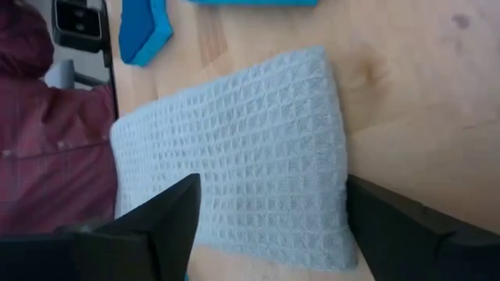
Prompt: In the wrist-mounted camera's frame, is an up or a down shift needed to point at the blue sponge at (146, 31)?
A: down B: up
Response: B

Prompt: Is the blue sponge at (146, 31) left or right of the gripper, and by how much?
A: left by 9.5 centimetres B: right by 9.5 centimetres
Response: A

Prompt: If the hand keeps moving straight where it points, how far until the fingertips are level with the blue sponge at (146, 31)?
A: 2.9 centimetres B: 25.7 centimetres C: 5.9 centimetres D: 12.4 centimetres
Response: D

